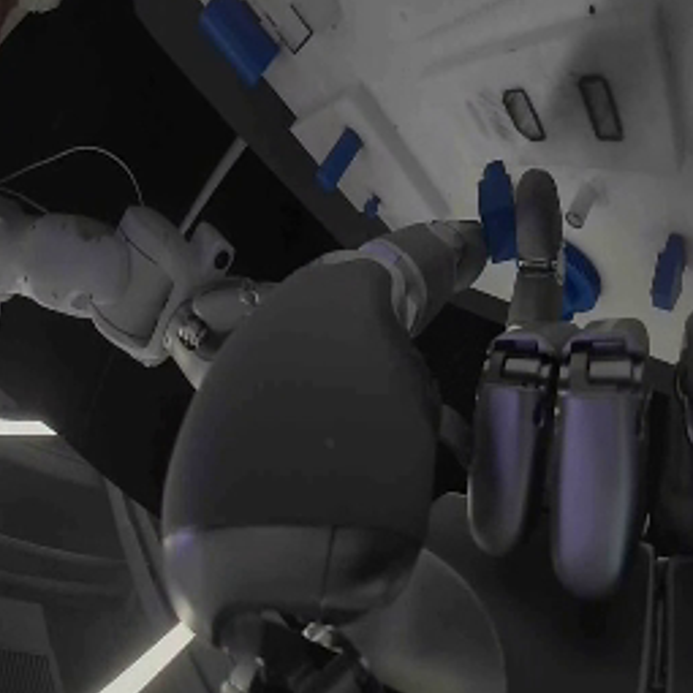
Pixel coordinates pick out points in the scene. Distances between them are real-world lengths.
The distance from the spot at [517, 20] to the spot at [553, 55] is 2.0 cm.
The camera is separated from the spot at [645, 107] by 7.9 cm.
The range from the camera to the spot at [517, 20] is 10.2 cm.
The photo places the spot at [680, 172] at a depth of 9.2 cm.
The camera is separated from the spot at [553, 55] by 9.4 cm.
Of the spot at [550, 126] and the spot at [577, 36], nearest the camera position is the spot at [577, 36].
